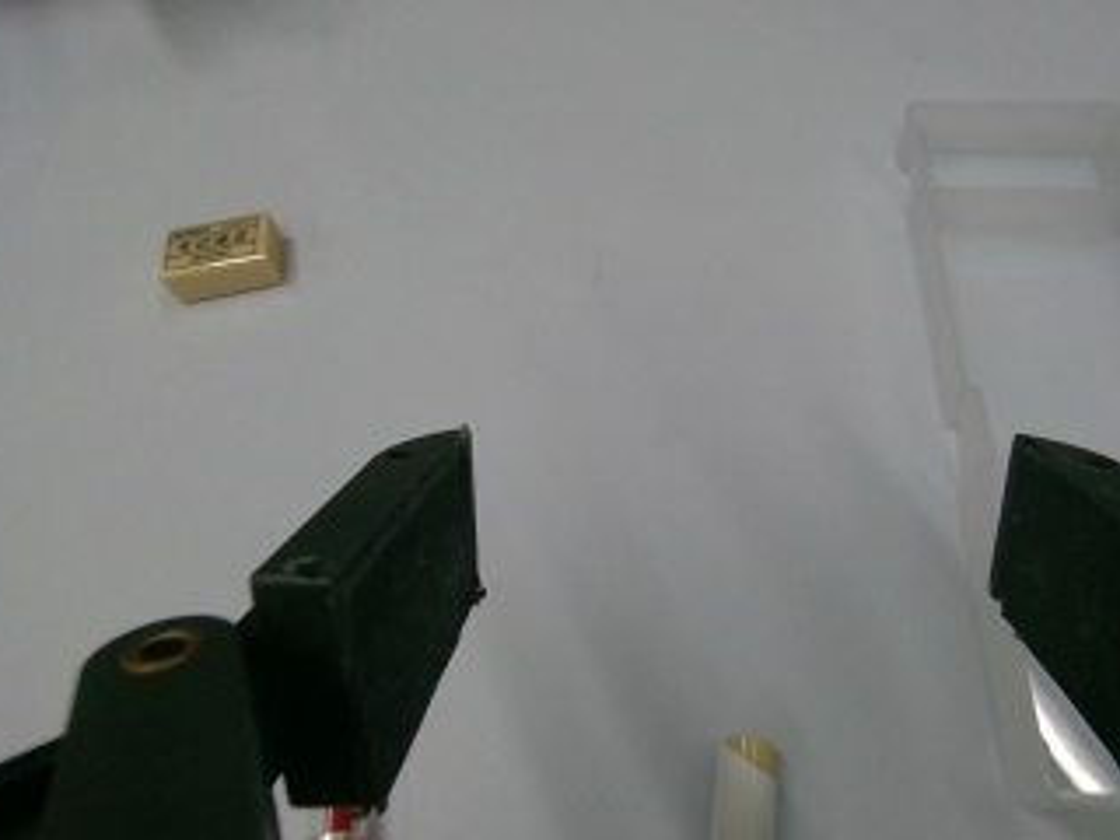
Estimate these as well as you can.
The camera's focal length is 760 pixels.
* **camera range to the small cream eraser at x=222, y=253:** 23.6 centimetres.
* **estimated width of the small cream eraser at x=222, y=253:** 2.4 centimetres.
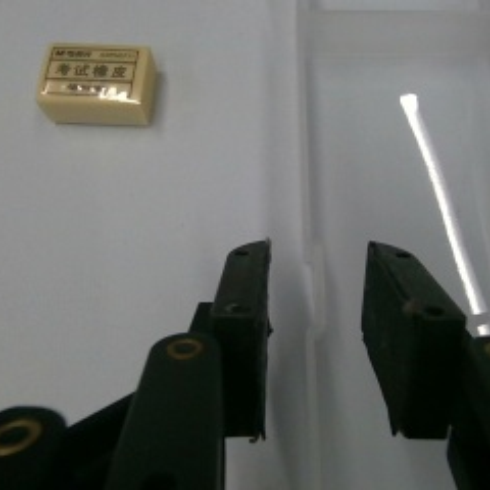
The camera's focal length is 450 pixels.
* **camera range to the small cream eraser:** 13.6 centimetres.
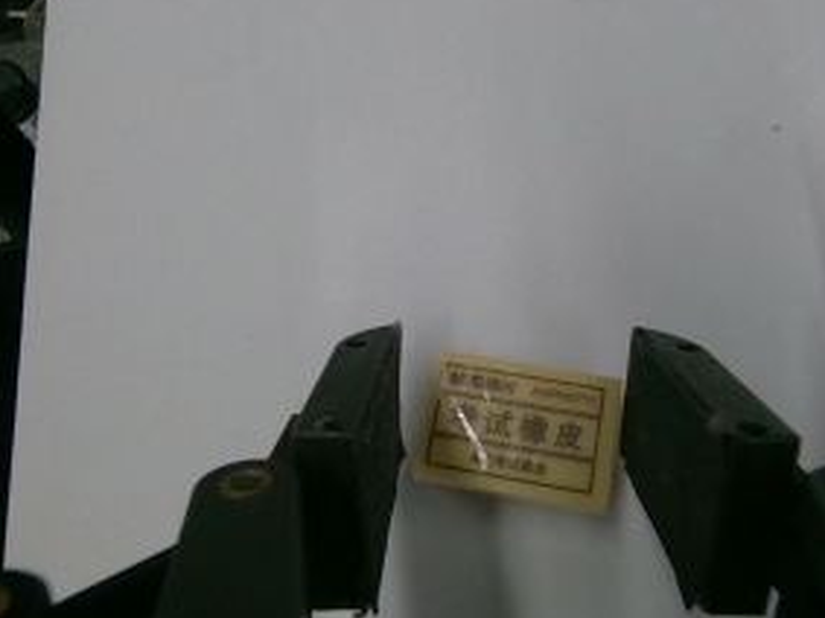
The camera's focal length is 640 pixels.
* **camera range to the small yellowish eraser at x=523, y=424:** 10.6 centimetres.
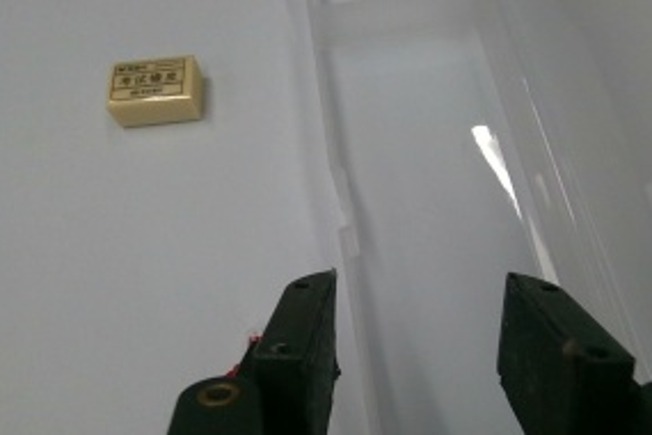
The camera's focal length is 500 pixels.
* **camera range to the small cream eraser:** 18.5 centimetres.
